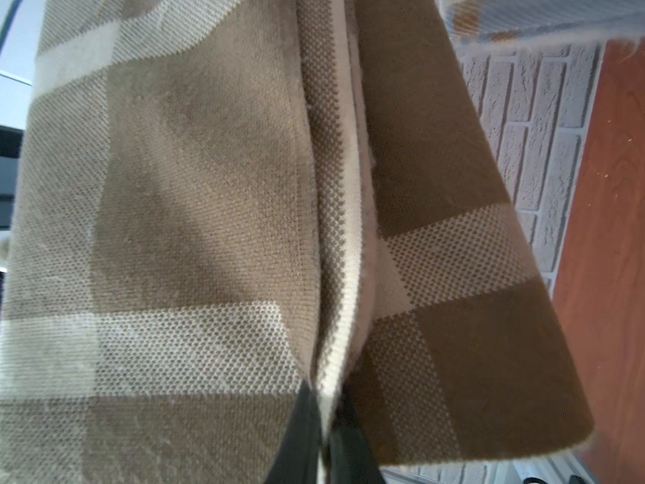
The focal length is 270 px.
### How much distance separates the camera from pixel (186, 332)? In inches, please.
Depth: 3.9 inches.

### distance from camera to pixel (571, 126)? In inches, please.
Approximately 20.4 inches.

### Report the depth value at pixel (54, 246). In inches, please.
4.4 inches or so.

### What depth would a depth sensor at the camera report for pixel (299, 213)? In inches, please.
It's about 3.4 inches away.

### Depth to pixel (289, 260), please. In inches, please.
The camera is 3.5 inches from pixel (289, 260).

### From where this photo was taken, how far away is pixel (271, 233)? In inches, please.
Estimated at 3.6 inches.

